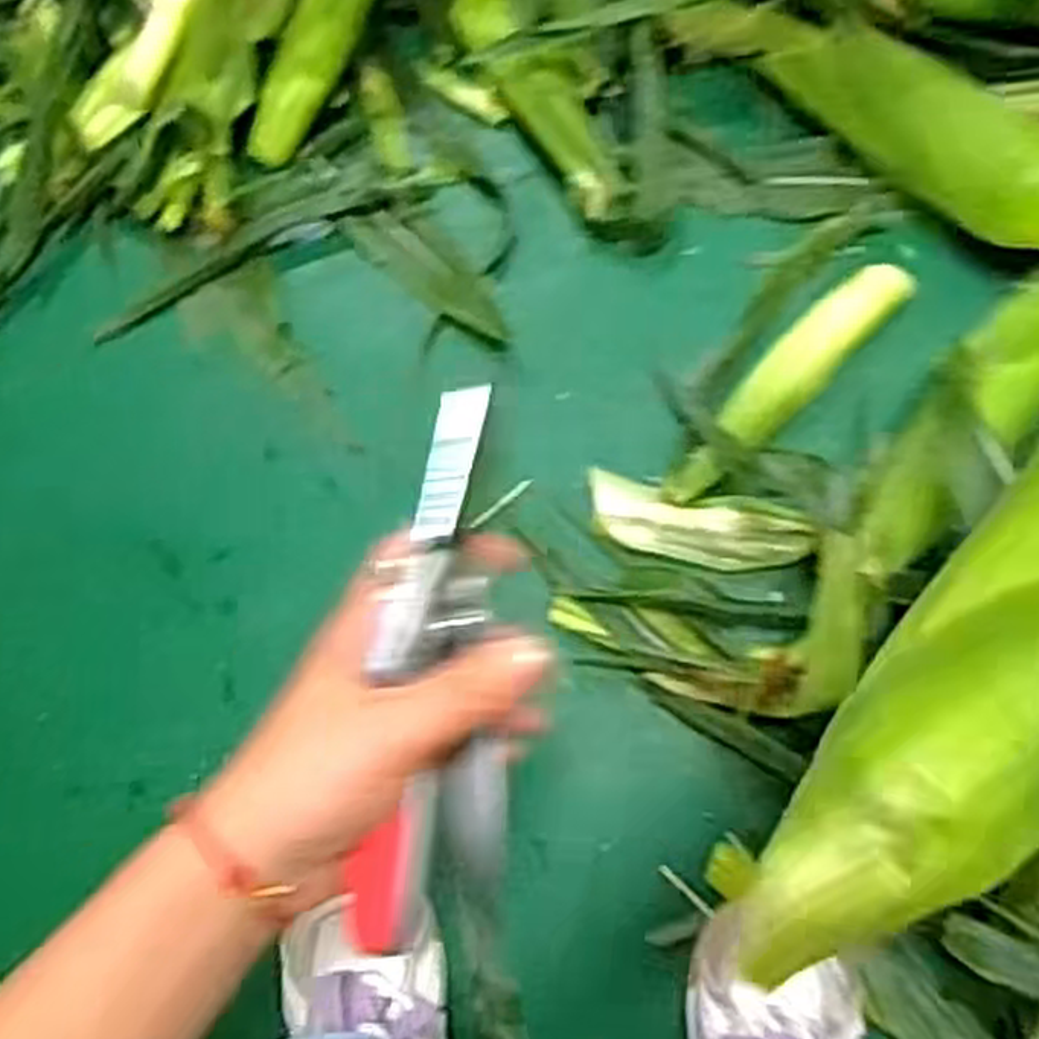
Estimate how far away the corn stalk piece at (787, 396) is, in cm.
72.2
